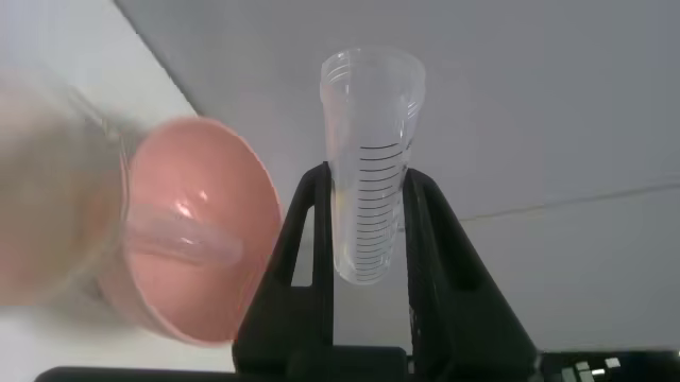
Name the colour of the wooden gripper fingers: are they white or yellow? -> Neither; they're black and don't look wooden.
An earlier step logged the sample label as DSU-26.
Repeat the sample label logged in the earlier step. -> The sample label logged earlier was DSU-26.
Does the camera see the point at (291, 319) from a shorter distance than the point at (675, 116)? -> Yes
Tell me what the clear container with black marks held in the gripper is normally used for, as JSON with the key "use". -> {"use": "holding and measuring small amounts of liquid"}
Find the distance between the pink bowl at (218, 159) and the camera. -> 264 mm
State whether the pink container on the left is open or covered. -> The pink container is open at the top.
depth from camera for the point at (19, 24) -> 205 mm
